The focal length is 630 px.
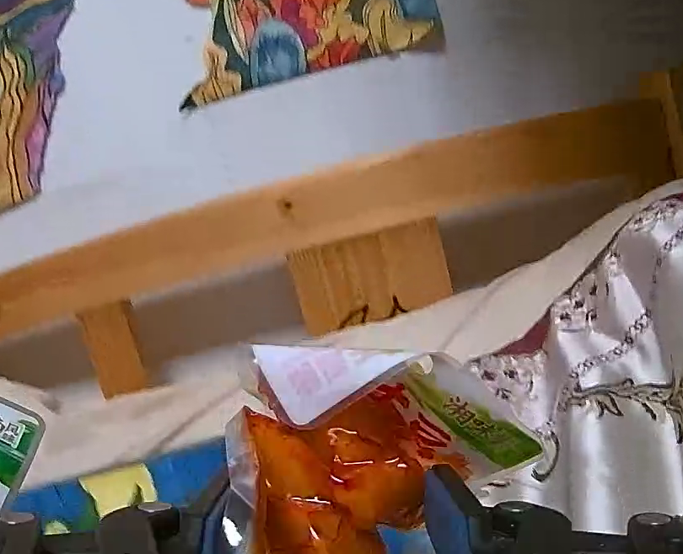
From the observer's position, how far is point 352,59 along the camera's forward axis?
20.68 inches

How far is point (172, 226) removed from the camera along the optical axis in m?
0.486

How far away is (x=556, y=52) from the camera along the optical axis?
511 mm

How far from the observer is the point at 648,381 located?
26.2 centimetres

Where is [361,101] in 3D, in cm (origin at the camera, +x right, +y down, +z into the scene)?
(1.7, -15.2, 53.0)

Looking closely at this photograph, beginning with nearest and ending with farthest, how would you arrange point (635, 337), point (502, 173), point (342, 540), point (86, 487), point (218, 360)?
point (342, 540) < point (635, 337) < point (86, 487) < point (502, 173) < point (218, 360)

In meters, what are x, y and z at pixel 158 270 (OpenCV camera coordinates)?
(-0.146, -0.006, 0.493)

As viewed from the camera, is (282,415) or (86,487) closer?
(282,415)

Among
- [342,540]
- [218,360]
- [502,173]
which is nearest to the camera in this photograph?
[342,540]

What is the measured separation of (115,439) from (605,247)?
14.07 inches

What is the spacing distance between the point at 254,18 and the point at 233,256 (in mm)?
218

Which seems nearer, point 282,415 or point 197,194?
point 282,415

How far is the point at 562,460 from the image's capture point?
0.256 m

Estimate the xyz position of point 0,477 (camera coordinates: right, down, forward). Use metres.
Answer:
(-0.136, 0.077, 0.215)

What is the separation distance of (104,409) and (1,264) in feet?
0.713

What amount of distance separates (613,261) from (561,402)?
0.091 m

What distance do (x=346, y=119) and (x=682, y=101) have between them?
281 mm

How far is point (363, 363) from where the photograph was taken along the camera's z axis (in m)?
0.143

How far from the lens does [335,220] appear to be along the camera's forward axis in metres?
0.479

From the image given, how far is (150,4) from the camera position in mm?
524

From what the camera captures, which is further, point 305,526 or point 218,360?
point 218,360

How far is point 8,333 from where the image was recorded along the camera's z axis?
0.508m

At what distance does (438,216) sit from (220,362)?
21.4 centimetres
